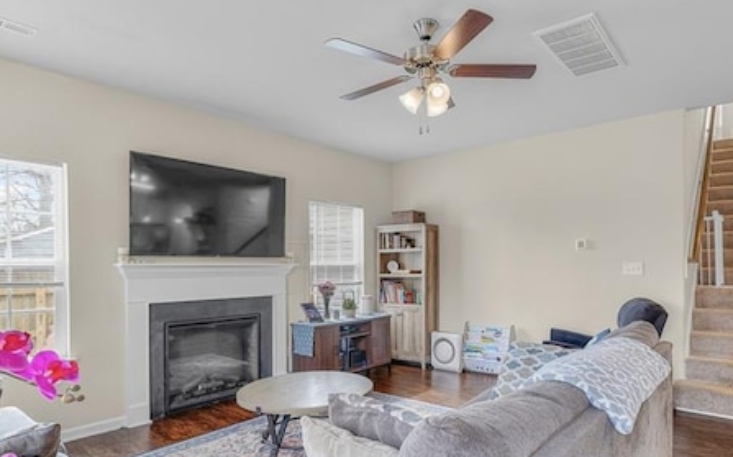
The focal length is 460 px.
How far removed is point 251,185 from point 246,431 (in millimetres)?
2343

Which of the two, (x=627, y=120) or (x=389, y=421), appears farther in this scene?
(x=627, y=120)

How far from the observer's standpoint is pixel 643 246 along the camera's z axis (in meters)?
4.19

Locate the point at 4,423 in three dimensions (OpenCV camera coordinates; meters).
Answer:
(-1.70, 0.94, 2.34)

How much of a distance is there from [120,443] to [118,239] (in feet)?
5.10

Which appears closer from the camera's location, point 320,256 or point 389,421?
point 389,421

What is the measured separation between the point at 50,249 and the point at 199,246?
1.07m

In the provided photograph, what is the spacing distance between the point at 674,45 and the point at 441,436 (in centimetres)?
309

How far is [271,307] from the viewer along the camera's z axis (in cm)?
487

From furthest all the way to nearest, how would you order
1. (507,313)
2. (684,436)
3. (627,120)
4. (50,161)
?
(507,313), (627,120), (50,161), (684,436)

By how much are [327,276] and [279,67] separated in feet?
8.93

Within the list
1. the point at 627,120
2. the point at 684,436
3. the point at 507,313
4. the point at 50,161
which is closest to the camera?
the point at 684,436

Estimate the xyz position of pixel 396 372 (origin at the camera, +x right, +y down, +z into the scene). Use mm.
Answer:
(363, 1711, 5324)

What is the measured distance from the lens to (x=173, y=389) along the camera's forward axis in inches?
163

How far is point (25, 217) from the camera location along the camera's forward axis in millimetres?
3625

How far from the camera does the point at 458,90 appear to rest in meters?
3.81

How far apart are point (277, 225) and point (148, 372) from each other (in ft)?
6.01

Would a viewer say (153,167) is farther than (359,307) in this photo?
No

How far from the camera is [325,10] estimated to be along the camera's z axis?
2.72 meters

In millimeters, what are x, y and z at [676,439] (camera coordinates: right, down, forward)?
(2277, 1552, 3044)

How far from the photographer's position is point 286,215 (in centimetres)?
513

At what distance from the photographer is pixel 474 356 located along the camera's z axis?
5.20 metres

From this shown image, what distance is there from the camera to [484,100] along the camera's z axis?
4000 millimetres
